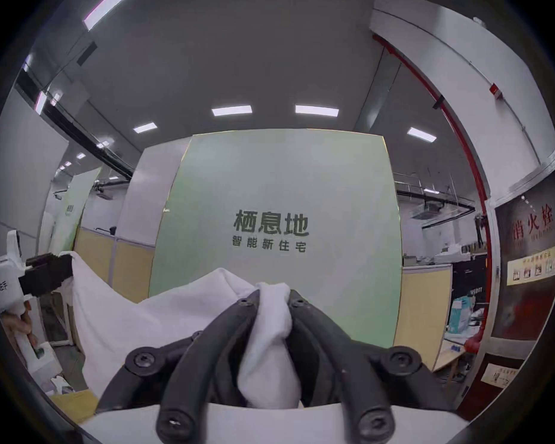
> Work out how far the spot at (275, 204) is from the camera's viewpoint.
It's about 0.708m away.
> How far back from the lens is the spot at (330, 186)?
Its depth is about 0.706m.
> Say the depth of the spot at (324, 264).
About 0.618m from the camera.
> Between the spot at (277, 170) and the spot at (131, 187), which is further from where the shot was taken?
The more distant is the spot at (131, 187).
